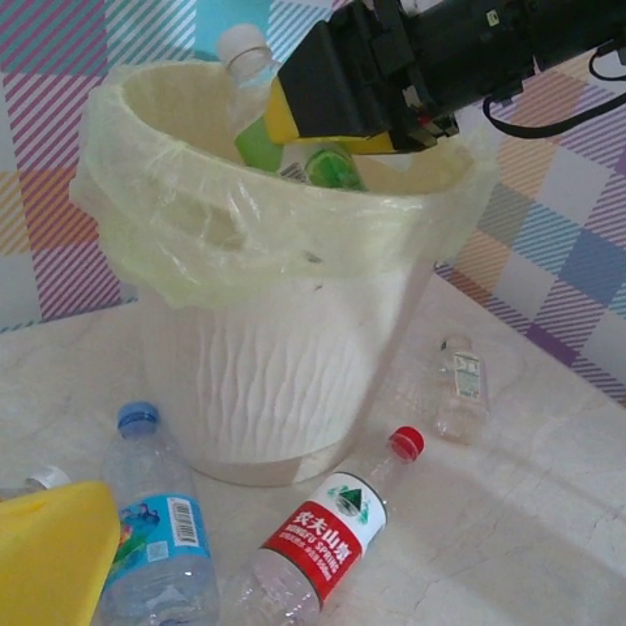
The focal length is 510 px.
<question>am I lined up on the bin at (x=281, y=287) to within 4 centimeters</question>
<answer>no</answer>
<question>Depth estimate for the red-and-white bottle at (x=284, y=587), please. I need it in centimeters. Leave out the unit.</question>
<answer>35.0</answer>
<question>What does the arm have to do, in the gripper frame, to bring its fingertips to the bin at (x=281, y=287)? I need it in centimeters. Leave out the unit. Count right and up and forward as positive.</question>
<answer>[-5.3, -4.9, 21.9]</answer>
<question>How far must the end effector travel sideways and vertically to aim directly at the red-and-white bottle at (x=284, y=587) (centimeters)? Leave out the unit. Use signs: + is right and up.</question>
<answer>[-5.8, -25.0]</answer>
